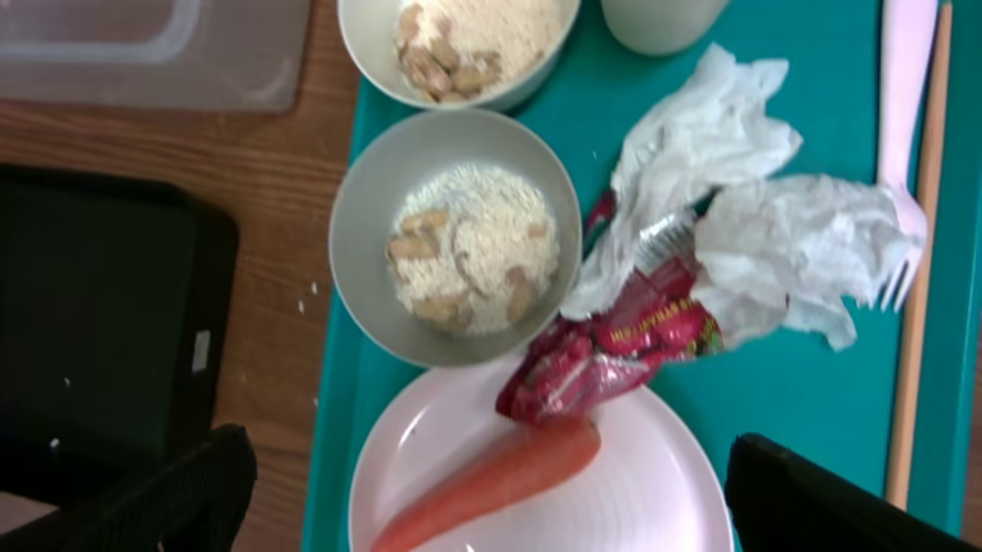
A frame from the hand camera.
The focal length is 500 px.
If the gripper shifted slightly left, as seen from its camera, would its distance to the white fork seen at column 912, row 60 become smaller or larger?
larger
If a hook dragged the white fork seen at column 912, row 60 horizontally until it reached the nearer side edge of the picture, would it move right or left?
right
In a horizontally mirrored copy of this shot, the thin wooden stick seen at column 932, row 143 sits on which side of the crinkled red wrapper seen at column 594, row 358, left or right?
left
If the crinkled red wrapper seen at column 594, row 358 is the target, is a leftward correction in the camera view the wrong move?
yes
